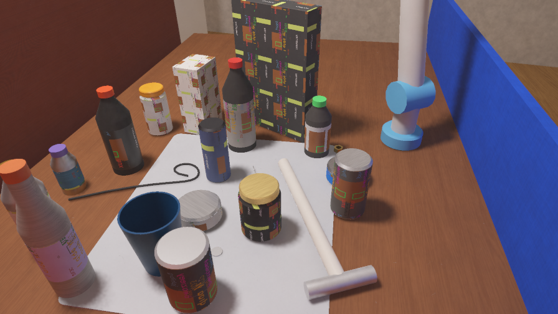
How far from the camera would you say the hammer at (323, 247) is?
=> 603 millimetres
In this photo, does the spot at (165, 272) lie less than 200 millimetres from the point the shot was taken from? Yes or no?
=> no
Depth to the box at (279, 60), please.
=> 819 millimetres
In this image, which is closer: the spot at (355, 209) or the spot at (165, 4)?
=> the spot at (355, 209)
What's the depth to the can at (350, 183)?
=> 632 millimetres
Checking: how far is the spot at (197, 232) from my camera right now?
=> 519 millimetres
